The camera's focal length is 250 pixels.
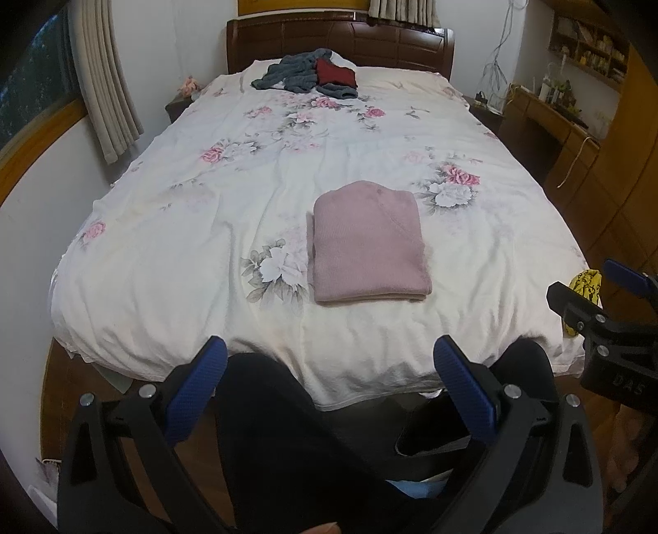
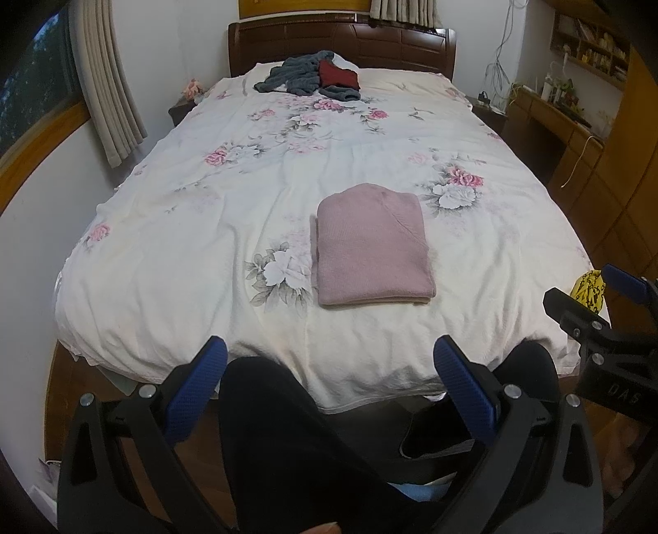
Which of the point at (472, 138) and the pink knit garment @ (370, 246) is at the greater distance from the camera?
point at (472, 138)
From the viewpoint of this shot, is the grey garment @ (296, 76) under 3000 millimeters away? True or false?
True
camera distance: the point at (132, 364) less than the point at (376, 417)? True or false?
True
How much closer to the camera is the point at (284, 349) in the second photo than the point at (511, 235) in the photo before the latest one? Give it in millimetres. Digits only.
135
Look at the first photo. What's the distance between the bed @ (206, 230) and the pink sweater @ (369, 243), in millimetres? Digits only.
362
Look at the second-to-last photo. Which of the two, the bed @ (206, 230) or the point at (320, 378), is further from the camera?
bed @ (206, 230)
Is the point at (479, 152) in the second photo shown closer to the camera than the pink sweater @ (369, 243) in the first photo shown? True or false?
False
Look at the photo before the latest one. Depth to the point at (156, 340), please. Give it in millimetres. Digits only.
386
